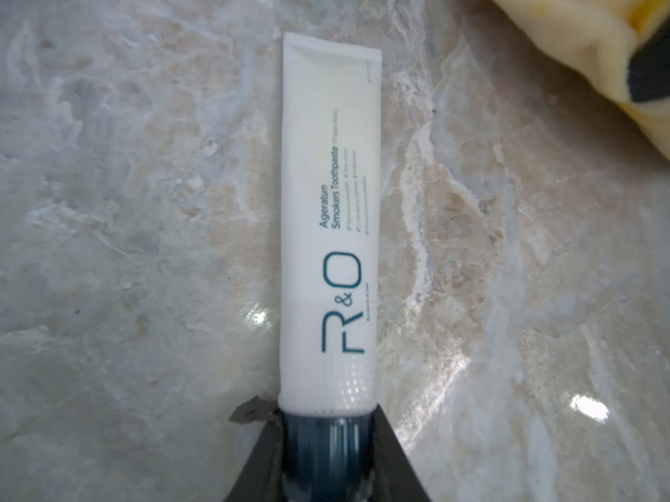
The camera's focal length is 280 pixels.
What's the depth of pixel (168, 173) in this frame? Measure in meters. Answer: It's roughly 0.113 meters from the lens.
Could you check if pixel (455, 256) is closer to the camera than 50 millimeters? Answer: nope
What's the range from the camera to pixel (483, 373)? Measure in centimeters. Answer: I'd estimate 11.3 centimeters.
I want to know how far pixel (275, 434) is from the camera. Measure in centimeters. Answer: About 7.6 centimeters from the camera.
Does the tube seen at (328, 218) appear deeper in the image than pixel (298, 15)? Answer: nope
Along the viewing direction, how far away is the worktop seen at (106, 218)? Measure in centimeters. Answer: Around 10.5 centimeters.
